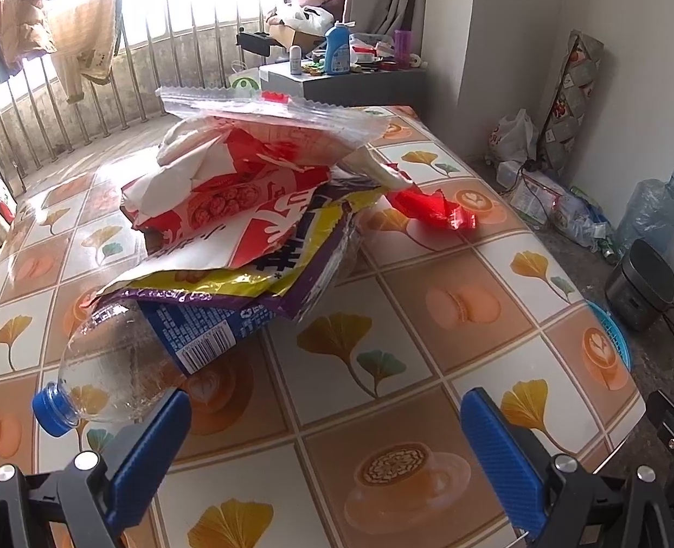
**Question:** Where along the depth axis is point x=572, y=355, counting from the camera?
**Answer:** Roughly 21.0 cm.

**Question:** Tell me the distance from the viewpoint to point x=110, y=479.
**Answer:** I'd say 5.5 cm.

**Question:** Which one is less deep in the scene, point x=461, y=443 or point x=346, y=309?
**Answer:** Point x=461, y=443 is closest.

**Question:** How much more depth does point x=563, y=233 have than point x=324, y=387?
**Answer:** Point x=563, y=233 is farther by 89.5 cm.

